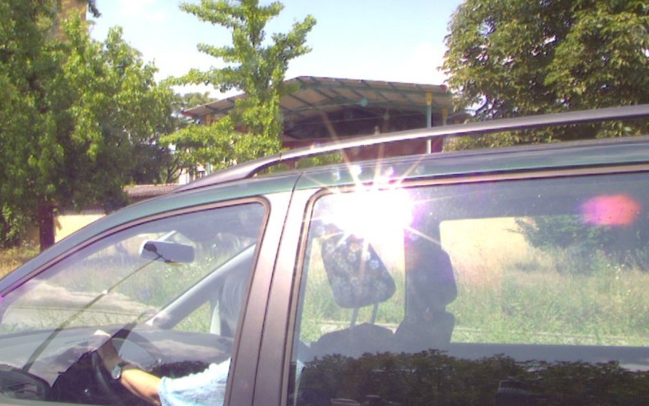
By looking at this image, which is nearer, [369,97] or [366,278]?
[366,278]

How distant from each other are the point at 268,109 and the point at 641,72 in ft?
24.1

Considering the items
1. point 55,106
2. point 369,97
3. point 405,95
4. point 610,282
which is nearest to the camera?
point 610,282

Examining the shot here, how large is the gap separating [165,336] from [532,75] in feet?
41.7

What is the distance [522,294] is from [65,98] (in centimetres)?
2164

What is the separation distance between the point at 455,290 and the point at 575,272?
0.23 meters

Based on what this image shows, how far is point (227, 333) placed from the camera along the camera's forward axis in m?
3.37

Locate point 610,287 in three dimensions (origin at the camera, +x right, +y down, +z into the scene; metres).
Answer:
(0.52, 0.15, 1.44)

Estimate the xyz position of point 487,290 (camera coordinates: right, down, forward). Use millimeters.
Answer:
(317, 171, 1517)

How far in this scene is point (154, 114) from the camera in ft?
57.1

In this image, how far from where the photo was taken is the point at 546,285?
148 centimetres

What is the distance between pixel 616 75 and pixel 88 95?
36.2 feet

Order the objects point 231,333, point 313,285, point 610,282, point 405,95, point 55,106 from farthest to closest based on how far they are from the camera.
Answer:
point 405,95, point 55,106, point 231,333, point 313,285, point 610,282

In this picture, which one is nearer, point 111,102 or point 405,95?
point 111,102

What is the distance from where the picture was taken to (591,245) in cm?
160

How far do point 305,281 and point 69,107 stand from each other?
66.9ft

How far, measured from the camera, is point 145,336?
3.39 meters

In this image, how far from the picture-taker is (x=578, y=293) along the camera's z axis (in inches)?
58.2

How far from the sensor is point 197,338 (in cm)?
338

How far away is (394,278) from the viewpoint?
1.80 metres

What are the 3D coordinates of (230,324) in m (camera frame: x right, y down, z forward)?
(-0.45, 0.55, 3.33)

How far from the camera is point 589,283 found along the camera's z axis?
4.76 feet

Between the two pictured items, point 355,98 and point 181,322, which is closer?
point 181,322
